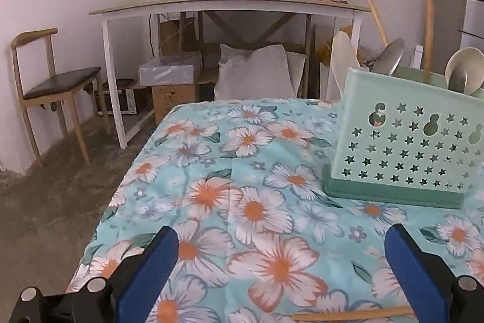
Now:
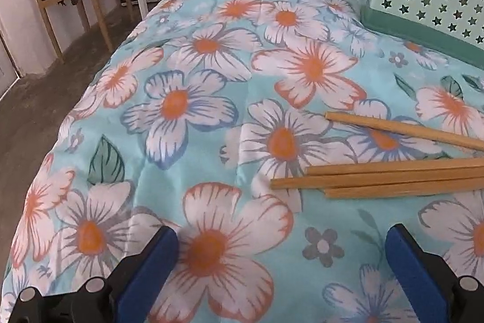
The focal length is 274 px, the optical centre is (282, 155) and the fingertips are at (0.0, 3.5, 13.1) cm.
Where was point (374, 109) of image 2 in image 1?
[334, 301]
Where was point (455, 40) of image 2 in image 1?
[413, 190]
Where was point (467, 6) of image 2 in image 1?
[423, 159]
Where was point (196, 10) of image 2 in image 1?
[170, 186]
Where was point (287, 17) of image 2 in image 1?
[254, 210]
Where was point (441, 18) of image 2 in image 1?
[399, 175]
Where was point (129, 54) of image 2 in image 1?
[115, 239]
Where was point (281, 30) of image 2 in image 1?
[250, 228]
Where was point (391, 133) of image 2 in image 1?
[348, 322]
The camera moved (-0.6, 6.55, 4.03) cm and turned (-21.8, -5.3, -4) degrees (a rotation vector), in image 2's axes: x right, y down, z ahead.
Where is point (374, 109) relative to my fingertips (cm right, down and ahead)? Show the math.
Match in image 1: (334, 301)
Lens distortion: too large to triangulate
Depth ≈ 16.1 cm
Right of the camera ≈ 5.7 cm
Down from the camera ≈ -2.8 cm
From the fingertips = (right, down, depth) − fingertips = (5.7, -2.8, 16.1) − (0.0, 3.5, 13.1) = (5.7, -6.3, 3.0) cm
Would closing now pinch that exact spot? no
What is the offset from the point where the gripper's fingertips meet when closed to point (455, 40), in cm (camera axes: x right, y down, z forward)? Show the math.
Match in image 1: (413, 190)
Lens distortion: too large to triangulate
Depth ≈ 22.5 cm
Right of the camera ≈ 18.1 cm
Down from the camera ≈ -12.0 cm
From the fingertips = (right, down, depth) − fingertips = (18.1, -12.0, 22.5) − (0.0, 3.5, 13.1) = (18.1, -15.5, 9.4) cm
Would closing now pinch that exact spot? no
